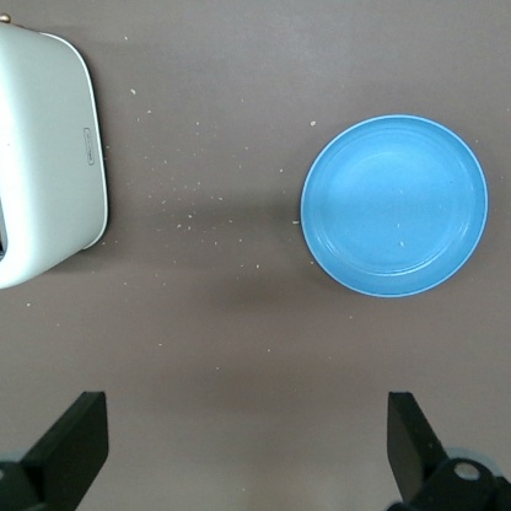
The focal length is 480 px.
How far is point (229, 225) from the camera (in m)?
0.54
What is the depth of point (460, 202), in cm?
51.7
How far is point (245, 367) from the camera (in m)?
0.58
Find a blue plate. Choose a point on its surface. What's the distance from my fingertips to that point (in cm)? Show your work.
Where the fingertips would meet: pixel (249, 401), depth ≈ 16.4 cm
Blue plate: pixel (393, 192), depth ≈ 52.1 cm
Ahead = object depth - fingertip depth = 52.1 - 16.4 = 35.7 cm
Right of the fingertips ≈ 13.5 cm
Down from the fingertips ≈ -9.5 cm
Distance = √(ahead² + right² + down²) = √(35.7² + 13.5² + (-9.5)²) = 39.3 cm
